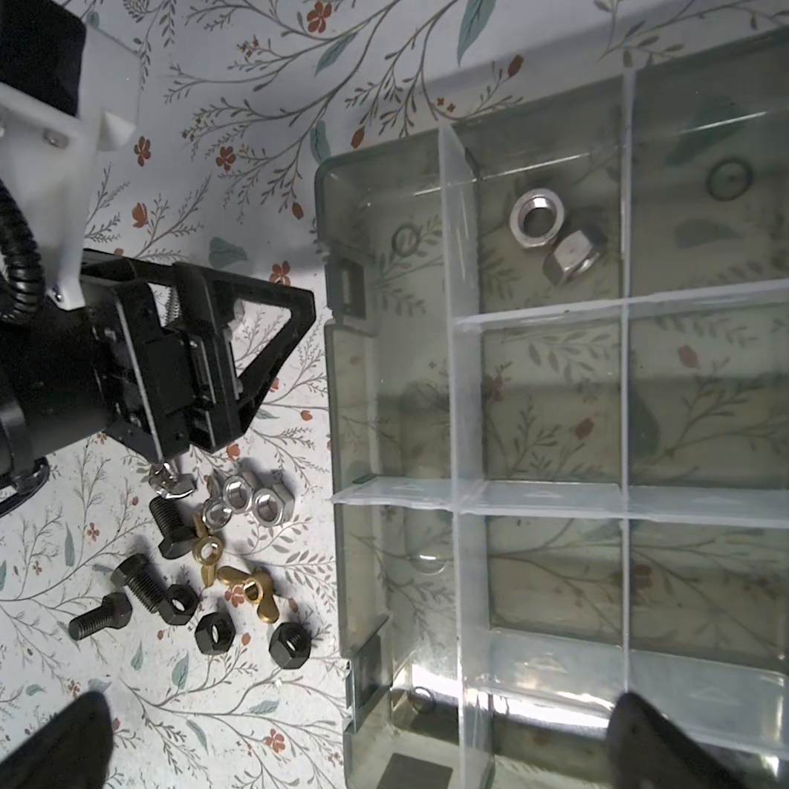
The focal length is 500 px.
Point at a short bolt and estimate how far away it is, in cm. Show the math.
Pixel: (180, 536)
Edge pixels: (168, 500), (181, 556)
Apparent size = √((181 - 168)² + (556 - 500)²) = 57 px
Real size ≈ 3.8 cm
Depth = focal length × real size / apparent size = 500 × 3.8 / 57 = 33.3 cm
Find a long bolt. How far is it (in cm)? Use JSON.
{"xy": [111, 614], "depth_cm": 38.1}
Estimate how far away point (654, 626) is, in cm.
23.3
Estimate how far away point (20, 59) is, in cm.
15.7
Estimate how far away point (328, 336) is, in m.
0.239
